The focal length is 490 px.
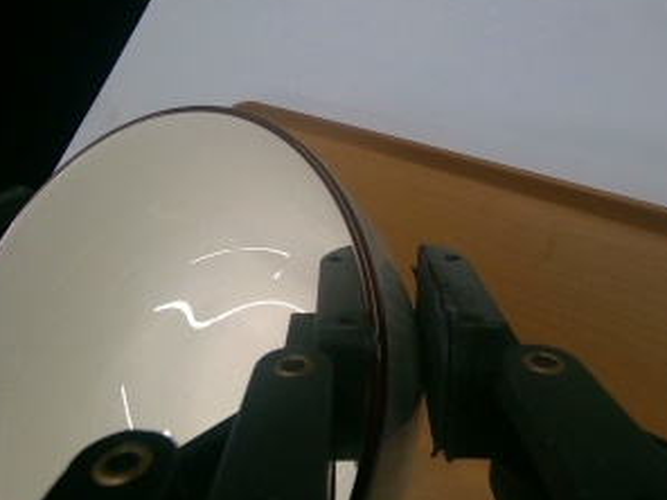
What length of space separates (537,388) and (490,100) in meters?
0.233

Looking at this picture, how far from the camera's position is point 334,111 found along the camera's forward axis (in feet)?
1.045

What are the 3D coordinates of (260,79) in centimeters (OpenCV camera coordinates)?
(-5.4, -12.6, 36.4)

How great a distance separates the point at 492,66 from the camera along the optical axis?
0.888 ft

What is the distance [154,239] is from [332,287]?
0.104 m

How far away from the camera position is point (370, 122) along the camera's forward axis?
0.988 ft

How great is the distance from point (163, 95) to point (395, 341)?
0.398 metres

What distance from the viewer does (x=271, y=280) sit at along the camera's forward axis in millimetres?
163

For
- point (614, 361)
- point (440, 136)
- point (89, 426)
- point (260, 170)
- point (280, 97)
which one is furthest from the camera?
point (280, 97)

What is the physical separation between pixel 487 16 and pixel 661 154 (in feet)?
0.424

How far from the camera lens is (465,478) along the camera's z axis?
0.209 m

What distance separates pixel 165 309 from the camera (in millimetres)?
176

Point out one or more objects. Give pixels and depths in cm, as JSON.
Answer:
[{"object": "bowl", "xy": [129, 323], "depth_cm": 17.7}]

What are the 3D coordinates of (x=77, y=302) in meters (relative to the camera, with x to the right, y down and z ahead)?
(-0.089, 0.019, 0.173)

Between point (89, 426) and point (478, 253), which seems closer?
point (89, 426)

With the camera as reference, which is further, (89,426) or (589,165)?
(589,165)

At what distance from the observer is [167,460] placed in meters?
0.054

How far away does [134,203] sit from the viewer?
0.167m
